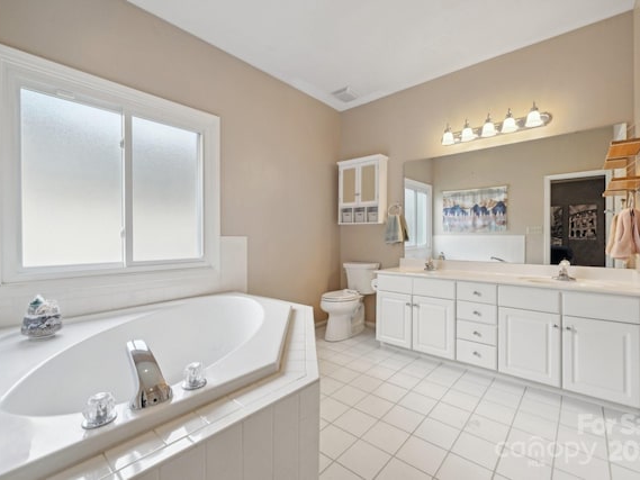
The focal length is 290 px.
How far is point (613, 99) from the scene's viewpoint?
2022mm

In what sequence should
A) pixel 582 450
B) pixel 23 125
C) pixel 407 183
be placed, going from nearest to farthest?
pixel 582 450 → pixel 23 125 → pixel 407 183

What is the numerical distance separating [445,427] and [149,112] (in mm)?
2839

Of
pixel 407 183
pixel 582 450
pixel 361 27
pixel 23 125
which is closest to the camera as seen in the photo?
pixel 582 450

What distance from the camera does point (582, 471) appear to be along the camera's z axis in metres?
1.32

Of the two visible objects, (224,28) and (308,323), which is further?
(224,28)

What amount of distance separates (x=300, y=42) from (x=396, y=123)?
1.32 m

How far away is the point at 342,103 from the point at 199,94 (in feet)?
5.70

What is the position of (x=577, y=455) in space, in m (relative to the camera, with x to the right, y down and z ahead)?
(1.30, 1.08, 1.42)

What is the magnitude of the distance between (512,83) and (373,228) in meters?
1.86

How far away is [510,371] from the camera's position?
2081 mm

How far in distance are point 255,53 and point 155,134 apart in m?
1.14

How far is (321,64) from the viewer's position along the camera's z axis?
9.08 ft

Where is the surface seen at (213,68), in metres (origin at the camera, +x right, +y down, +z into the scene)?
(-0.89, -1.45, 2.53)

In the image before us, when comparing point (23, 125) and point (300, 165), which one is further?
point (300, 165)

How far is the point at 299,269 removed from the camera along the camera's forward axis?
3263 millimetres

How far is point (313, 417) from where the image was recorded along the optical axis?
1.05m

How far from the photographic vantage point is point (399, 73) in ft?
9.39

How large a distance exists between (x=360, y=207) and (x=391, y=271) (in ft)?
2.96

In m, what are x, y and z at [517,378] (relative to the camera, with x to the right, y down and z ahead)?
(1.45, 1.01, 2.09)

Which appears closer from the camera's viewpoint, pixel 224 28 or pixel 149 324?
pixel 149 324

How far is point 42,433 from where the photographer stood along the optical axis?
764 millimetres

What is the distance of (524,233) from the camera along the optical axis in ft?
7.90
